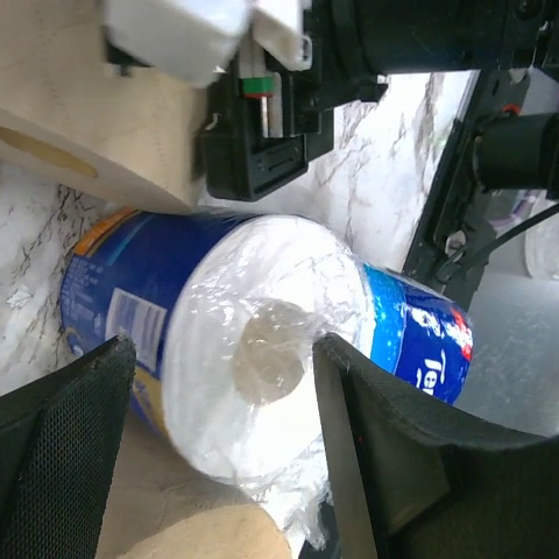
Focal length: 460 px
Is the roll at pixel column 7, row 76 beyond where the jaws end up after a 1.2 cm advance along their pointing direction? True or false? true
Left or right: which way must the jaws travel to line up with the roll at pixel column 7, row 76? left
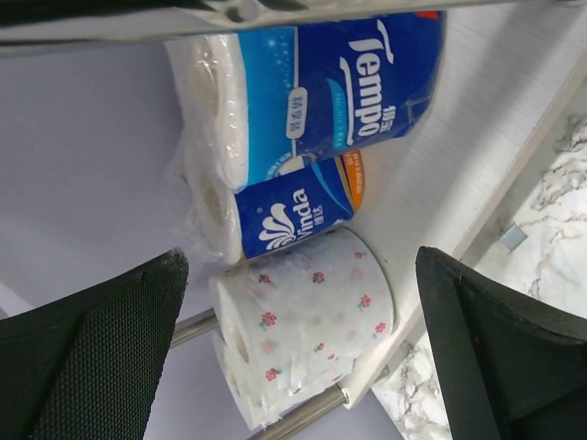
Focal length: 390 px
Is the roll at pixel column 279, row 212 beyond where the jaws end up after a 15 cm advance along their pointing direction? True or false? false
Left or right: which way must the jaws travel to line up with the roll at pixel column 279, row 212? left
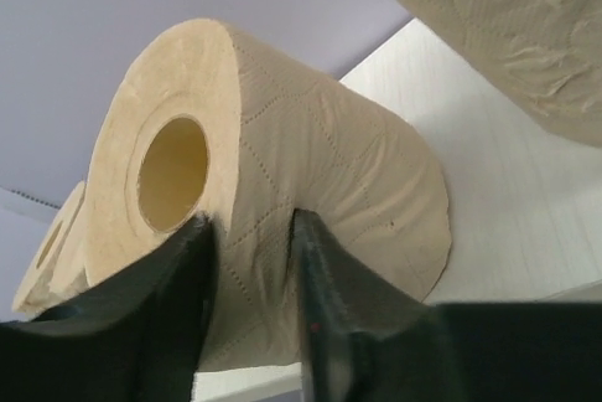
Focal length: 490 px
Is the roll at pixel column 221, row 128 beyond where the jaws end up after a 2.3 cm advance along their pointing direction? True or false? false
